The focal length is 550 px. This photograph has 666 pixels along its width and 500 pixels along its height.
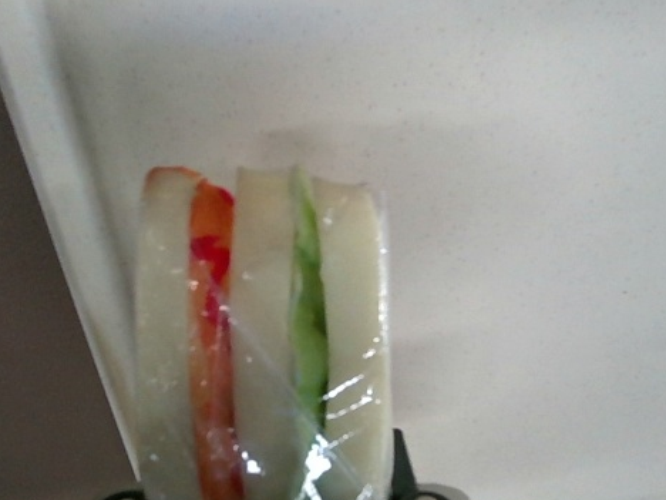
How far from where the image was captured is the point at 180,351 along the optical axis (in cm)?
10.3

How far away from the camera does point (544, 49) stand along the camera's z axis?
5.69 inches

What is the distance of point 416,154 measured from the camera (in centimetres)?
15.2

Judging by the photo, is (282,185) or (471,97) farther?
(471,97)

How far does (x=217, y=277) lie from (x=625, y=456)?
19.5 cm

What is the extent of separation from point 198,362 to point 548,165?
4.45 inches

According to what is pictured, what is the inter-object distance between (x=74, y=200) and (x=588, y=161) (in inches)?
5.63

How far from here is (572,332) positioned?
185 mm

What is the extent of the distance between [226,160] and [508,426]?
13.9cm

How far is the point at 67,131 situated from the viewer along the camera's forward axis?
13.9 cm

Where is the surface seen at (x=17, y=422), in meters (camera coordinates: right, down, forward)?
(-0.103, 0.057, 0.178)

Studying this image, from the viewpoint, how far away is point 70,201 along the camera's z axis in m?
0.147

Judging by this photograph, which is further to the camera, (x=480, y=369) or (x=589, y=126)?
(x=480, y=369)

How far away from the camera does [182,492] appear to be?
0.101m

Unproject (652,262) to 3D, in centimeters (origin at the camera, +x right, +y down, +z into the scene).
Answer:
(10.4, 0.4, 17.7)

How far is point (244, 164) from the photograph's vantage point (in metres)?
0.147

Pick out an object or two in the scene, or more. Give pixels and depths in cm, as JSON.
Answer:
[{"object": "wrapped wedge sandwich", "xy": [263, 382], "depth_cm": 10.1}, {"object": "cream tray", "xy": [518, 140], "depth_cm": 15.4}]

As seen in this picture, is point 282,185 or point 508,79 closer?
point 282,185
